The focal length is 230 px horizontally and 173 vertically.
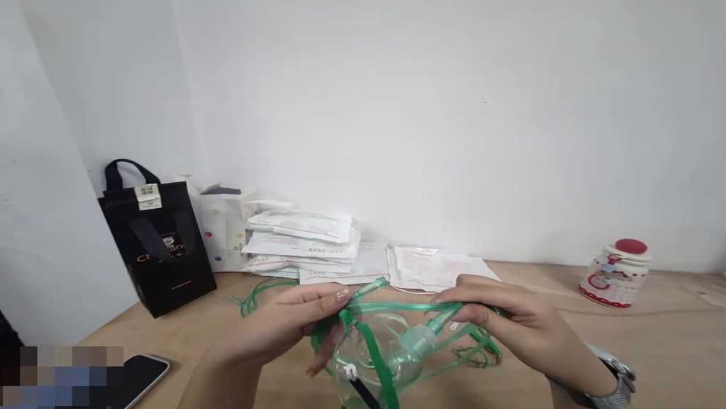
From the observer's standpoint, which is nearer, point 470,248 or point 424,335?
point 424,335

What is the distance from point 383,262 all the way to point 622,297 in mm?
490

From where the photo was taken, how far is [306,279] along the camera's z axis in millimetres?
507

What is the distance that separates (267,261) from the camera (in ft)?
1.701

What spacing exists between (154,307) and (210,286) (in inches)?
3.71

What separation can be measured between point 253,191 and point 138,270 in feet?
0.927

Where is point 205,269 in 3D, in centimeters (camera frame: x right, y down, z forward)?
(-32.8, 17.6, 46.8)

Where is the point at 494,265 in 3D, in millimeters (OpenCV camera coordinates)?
(357, 216, 678)

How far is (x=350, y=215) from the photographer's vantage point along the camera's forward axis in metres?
0.639

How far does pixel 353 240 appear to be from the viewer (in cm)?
55.6

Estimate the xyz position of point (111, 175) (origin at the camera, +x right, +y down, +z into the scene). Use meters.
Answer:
(-0.481, -0.073, 0.392)

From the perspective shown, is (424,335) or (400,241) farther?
(400,241)

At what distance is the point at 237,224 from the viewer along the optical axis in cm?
51.4

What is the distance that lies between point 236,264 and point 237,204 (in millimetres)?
198

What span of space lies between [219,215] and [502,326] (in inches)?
21.26

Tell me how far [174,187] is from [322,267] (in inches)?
14.48

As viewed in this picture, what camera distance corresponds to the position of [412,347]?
17.1 centimetres

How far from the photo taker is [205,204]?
48.6 centimetres

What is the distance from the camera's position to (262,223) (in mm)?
516

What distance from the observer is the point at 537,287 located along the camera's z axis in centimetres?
59.3
